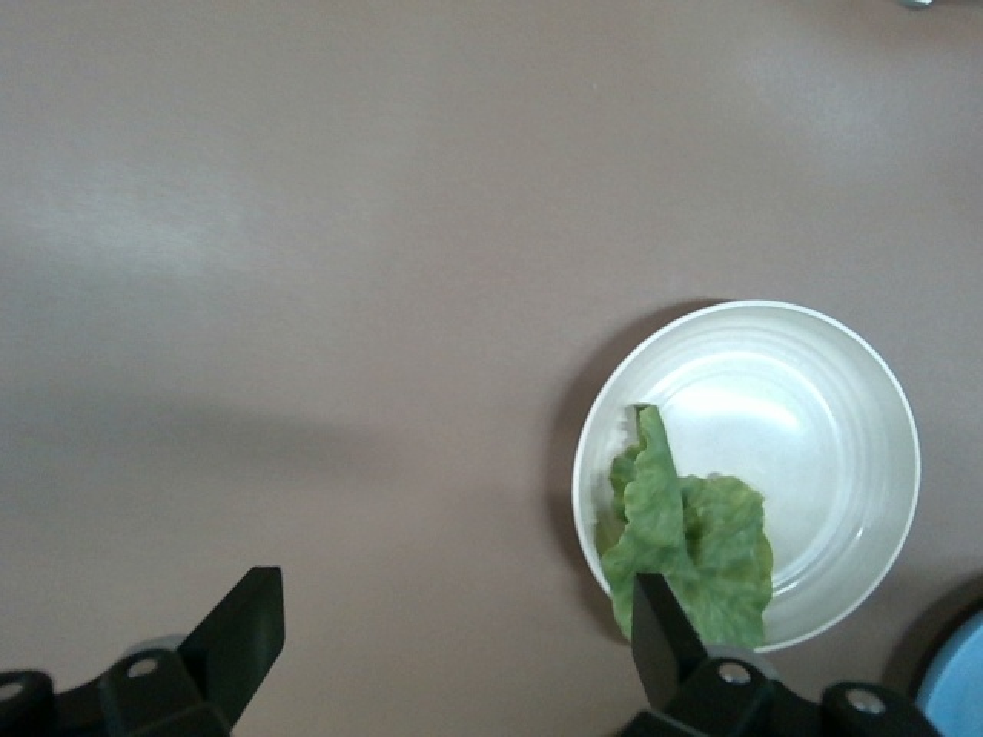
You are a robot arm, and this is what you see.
Wrist camera up/down from the tool axis toward the blue plate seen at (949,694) = down
the crinkled green lettuce leaf distance (gripper tips) (cm) = 21.7
lateral correction for the blue plate = right
